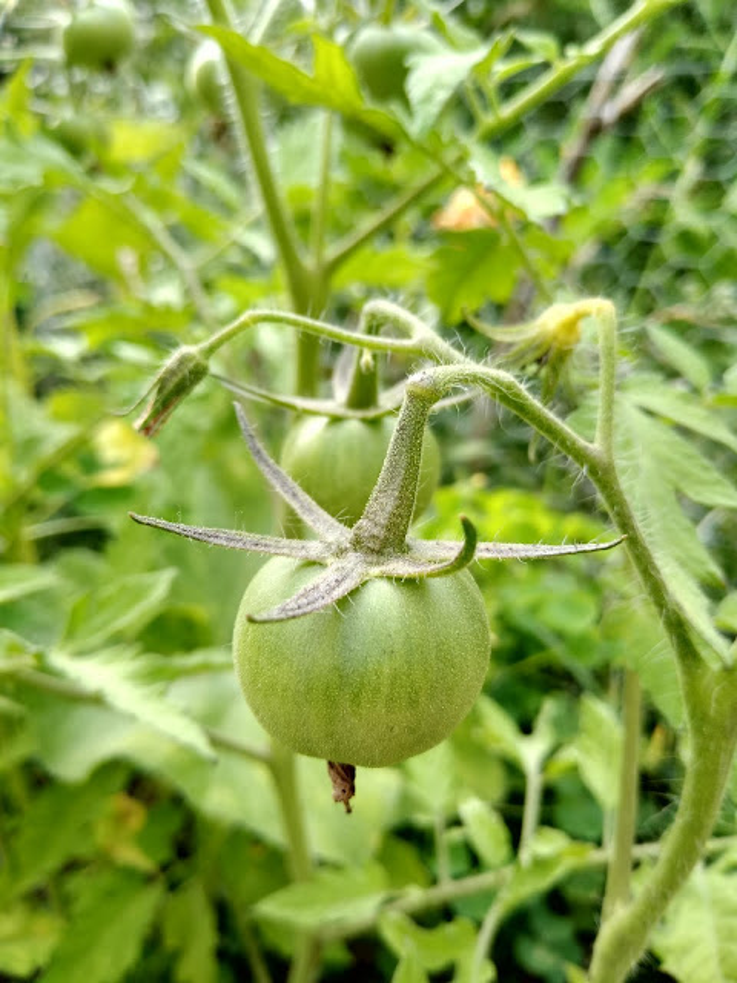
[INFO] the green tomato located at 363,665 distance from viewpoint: 16 cm
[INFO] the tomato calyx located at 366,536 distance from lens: 17 cm
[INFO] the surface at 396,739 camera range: 16 cm
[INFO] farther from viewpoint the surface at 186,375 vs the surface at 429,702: The surface at 186,375
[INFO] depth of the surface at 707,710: 18 cm
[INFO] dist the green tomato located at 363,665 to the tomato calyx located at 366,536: 2 cm
